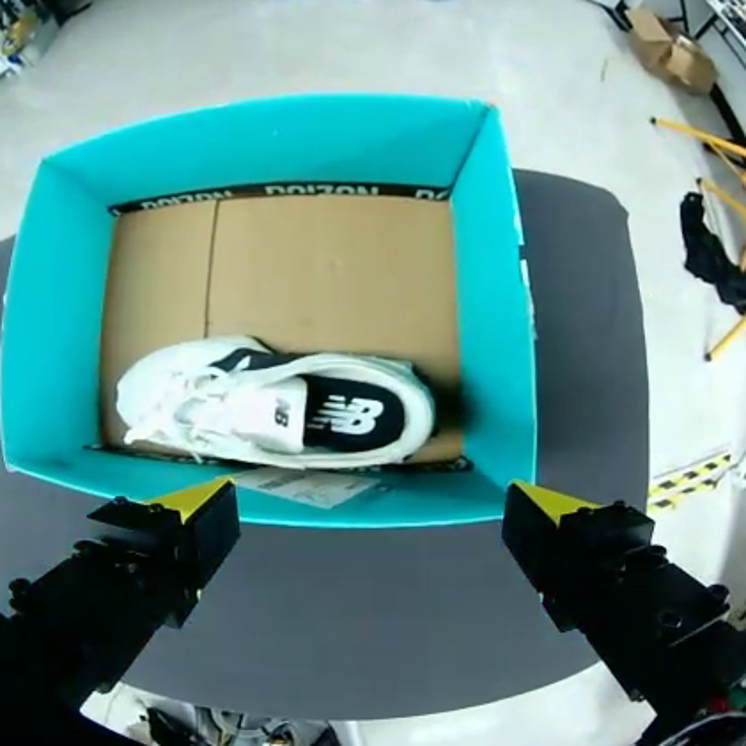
Quick check: how far is the white shoe at (x=222, y=397) from the teal cardboard shoebox at (x=305, y=224)? Roughly is fine. Answer in a sentence.
Answer:
The direct distance between the white shoe at (x=222, y=397) and the teal cardboard shoebox at (x=305, y=224) works out to 8 inches.
What's the grasp width for the white shoe? Roughly is fine. Tell me briefly.
Answer:
Measured across, the white shoe comes to 3 inches.
depth of the white shoe
Roughly is fine. Answer in a sentence.
Answer:
From the lens, the white shoe is about 10 inches away.
